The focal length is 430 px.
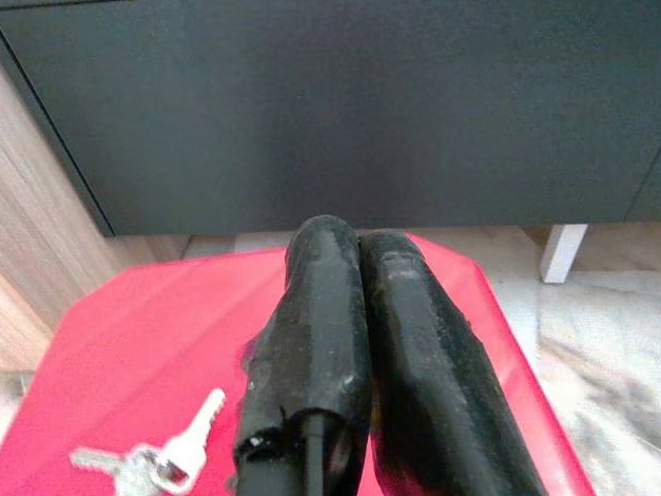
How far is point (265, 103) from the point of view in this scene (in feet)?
1.64

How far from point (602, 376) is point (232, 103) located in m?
0.68

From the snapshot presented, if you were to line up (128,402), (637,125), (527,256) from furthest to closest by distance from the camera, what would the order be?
(527,256), (637,125), (128,402)

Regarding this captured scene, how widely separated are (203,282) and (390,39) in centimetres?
32.6

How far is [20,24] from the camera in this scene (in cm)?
45.1

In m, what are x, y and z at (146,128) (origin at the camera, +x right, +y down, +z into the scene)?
(-0.229, -0.149, 0.529)

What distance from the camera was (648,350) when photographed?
2.283 ft

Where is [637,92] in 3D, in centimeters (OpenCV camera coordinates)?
(33.8, -17.1, 47.0)

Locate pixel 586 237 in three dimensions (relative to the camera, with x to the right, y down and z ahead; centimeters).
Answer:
(53.6, -2.1, 89.3)

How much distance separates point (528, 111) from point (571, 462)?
16.47 inches

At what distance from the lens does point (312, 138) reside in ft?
1.74

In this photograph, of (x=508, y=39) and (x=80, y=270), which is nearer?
(x=508, y=39)

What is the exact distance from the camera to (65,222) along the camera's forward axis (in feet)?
1.95

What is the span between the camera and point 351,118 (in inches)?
19.95

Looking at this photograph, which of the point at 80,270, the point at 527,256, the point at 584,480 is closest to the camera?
the point at 584,480

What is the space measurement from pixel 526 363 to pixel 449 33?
357mm

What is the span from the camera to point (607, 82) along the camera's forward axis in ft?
1.52

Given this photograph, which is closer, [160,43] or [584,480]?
[584,480]

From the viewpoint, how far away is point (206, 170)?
57.0 cm

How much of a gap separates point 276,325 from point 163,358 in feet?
0.64

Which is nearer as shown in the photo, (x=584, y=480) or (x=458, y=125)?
(x=584, y=480)

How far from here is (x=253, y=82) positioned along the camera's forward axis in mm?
483

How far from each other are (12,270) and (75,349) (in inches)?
13.76
